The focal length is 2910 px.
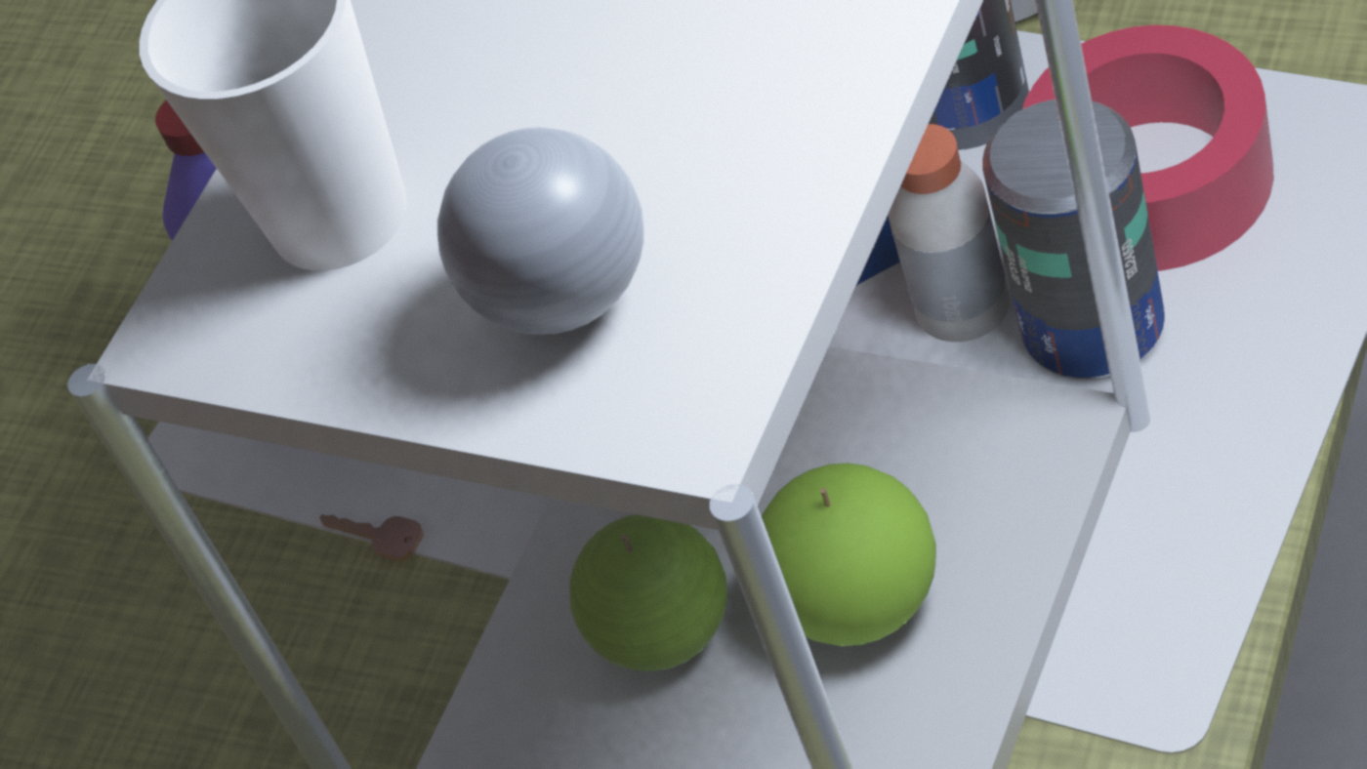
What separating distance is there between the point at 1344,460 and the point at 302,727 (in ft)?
4.67

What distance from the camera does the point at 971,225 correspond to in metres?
1.30

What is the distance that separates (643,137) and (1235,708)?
379 mm

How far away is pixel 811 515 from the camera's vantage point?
119.6cm

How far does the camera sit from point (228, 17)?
0.97 meters

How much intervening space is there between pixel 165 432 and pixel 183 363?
457 mm

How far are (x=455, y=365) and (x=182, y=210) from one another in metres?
0.40

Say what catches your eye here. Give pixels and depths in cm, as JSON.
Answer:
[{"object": "key", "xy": [383, 536], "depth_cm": 135.4}, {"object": "cup", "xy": [286, 124], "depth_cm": 93.2}]

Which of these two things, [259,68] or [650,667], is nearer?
[259,68]

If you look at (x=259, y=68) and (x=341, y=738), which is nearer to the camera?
(x=259, y=68)

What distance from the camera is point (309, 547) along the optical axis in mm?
1368

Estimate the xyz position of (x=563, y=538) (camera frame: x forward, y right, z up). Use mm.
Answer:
(1310, -54, -69)

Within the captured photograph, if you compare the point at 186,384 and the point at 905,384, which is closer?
the point at 186,384

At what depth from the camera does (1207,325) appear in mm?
1322

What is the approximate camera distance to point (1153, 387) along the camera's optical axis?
130.7 cm

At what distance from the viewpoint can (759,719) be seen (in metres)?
1.23

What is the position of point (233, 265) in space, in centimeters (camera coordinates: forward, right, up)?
(100.9, -15.6, 4.1)

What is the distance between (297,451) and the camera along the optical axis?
4.609 feet
